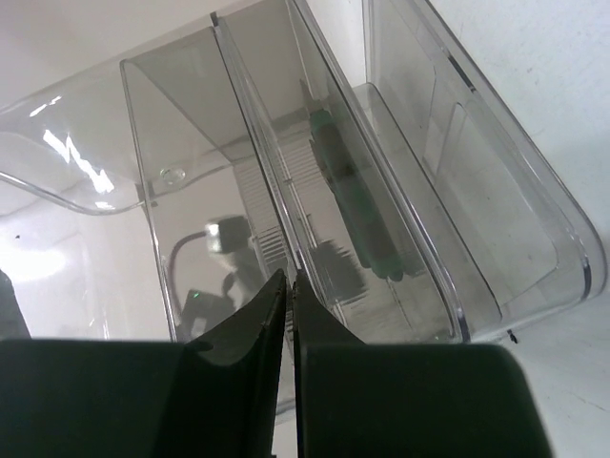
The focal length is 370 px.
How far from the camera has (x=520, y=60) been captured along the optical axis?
0.461 feet

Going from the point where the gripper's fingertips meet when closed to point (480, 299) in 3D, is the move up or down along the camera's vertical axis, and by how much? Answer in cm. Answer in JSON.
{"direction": "down", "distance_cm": 2.7}

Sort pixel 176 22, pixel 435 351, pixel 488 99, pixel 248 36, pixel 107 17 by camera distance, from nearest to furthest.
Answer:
pixel 435 351, pixel 488 99, pixel 248 36, pixel 107 17, pixel 176 22

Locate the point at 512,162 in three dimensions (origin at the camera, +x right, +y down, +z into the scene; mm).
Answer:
(96, -33, 171)

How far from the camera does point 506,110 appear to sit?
0.16 m

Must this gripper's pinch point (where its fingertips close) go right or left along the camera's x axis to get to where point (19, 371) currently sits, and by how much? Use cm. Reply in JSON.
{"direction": "left", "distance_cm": 1.8}

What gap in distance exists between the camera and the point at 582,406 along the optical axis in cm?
19.8

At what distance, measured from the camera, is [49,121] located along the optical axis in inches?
10.20

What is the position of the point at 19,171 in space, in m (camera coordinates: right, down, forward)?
(-0.231, -0.051, 0.298)

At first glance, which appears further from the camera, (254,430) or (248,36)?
(248,36)

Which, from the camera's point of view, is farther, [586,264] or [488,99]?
[488,99]

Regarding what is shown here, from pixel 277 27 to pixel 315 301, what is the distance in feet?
0.66

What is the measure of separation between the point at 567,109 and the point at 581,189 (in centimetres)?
3.0

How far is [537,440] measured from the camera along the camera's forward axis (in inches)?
1.17

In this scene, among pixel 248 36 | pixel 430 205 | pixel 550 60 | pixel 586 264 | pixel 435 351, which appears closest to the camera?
pixel 435 351

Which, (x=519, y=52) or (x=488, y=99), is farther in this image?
(x=488, y=99)

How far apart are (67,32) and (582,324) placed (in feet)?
2.06

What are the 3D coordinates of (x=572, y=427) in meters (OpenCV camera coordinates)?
(0.160, 0.116, 0.221)

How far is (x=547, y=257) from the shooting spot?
172 mm

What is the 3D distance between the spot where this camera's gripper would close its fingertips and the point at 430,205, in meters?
0.18

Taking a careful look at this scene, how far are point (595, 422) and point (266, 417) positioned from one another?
0.21 meters

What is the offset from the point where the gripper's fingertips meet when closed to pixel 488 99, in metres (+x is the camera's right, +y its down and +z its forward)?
(0.090, -0.078, 0.020)

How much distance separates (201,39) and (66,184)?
0.20m

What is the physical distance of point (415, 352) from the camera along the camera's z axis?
0.03 metres

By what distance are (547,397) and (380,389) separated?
271mm

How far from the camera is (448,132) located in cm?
22.3

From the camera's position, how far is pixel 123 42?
0.54m
